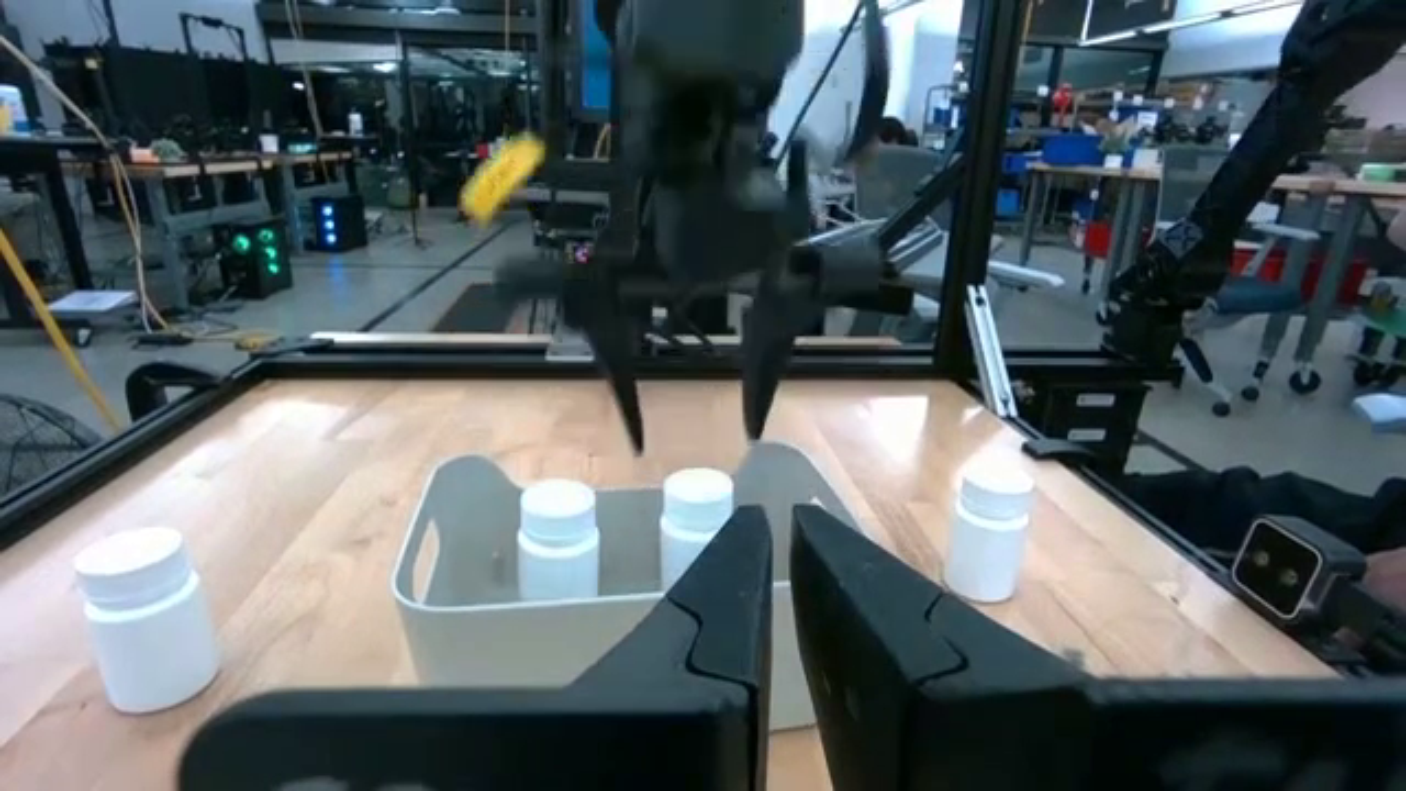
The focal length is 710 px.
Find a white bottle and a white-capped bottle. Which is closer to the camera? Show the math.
White bottle: at (139, 581), depth ≈ 29.2 cm
White-capped bottle: at (983, 541), depth ≈ 39.3 cm
Comparison: 29.2 < 39.3
Closer: white bottle
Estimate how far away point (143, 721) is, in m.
0.298
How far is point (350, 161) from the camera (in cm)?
428.7
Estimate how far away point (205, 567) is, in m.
0.402
